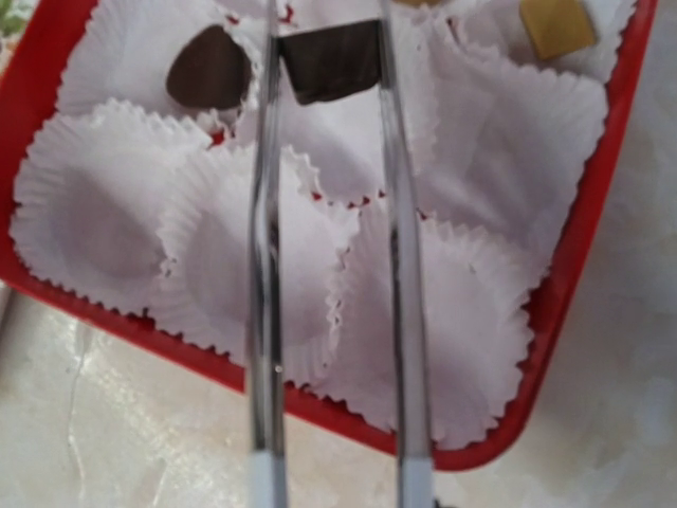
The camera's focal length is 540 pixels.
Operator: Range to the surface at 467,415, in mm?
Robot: 163 millimeters
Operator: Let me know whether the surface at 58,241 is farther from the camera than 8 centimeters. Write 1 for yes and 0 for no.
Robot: 1
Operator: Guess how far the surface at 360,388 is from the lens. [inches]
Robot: 6.8 inches
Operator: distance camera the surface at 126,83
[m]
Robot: 0.203 meters
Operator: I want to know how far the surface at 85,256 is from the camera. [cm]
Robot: 19.8 centimeters
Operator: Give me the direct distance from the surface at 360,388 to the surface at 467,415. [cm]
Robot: 3.5 centimeters
